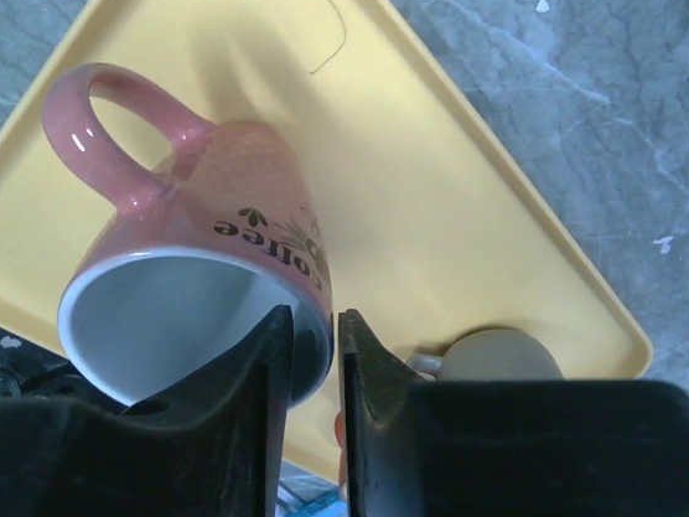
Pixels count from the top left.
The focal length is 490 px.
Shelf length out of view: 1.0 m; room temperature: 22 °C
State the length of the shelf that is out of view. 1.0 m
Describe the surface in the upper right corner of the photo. It is a grey, marbled surface with lighter streaks and a few white specks.
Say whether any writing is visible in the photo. Yes, there is printed writing visible.
Is the distance from the camera to the pink cup at (213, 211) greater than the distance to pixel (30, 248)? No
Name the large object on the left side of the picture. It is a pink mug with a white inside.
